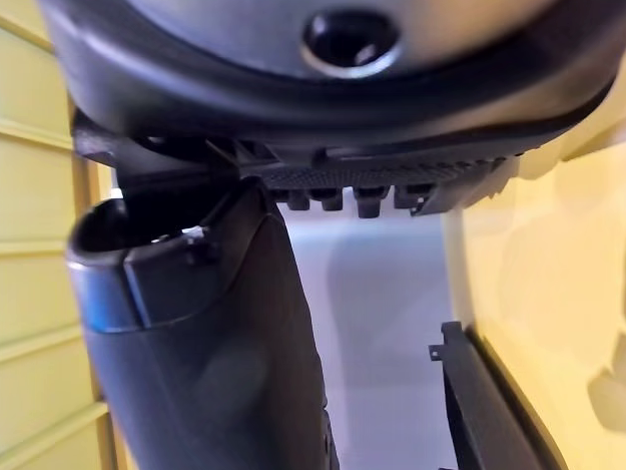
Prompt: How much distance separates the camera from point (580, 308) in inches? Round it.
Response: ~4in

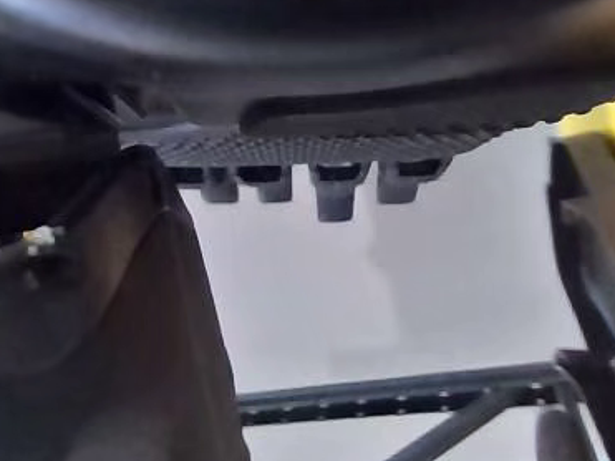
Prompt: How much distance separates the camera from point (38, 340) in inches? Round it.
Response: ~2in

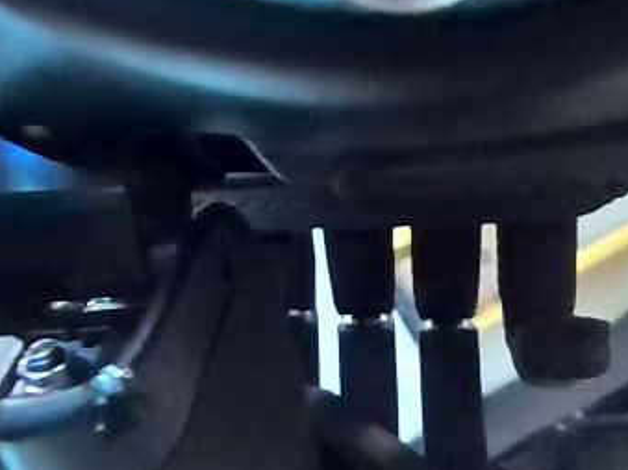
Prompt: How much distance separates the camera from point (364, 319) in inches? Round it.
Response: ~5in

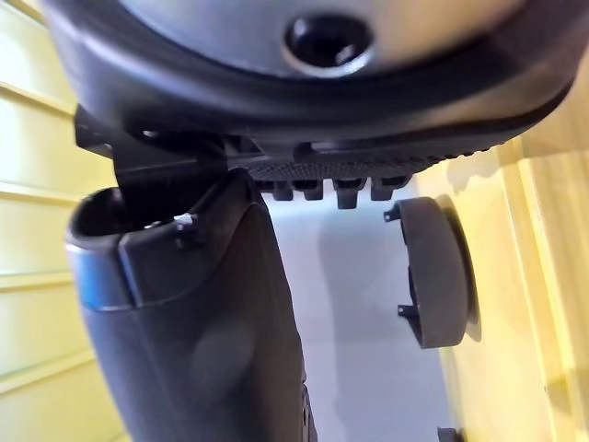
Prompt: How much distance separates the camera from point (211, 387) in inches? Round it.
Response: ~3in

